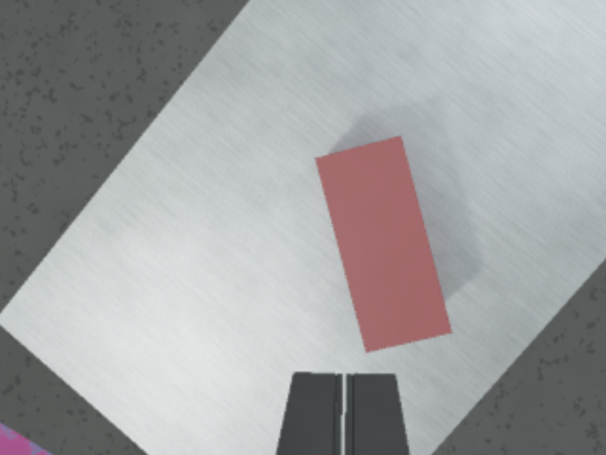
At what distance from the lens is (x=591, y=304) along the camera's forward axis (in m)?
0.320

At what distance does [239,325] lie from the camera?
1.155ft

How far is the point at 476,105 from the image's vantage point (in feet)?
1.021

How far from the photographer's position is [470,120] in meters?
0.313

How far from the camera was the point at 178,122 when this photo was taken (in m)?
0.338
